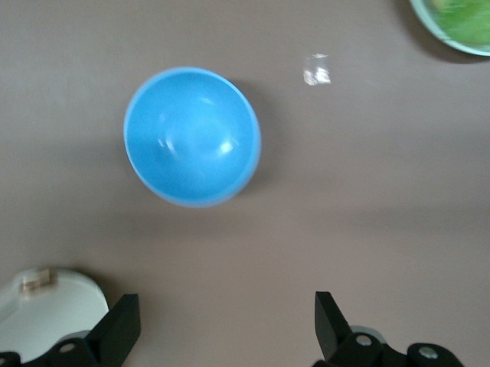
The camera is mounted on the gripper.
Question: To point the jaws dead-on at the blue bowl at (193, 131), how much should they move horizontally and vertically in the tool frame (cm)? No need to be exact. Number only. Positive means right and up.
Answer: -5, 11

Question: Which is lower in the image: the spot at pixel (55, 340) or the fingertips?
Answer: the spot at pixel (55, 340)

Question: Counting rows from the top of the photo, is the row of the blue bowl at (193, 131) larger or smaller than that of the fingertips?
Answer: smaller

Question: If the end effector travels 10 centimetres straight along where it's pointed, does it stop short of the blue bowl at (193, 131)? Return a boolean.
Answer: true

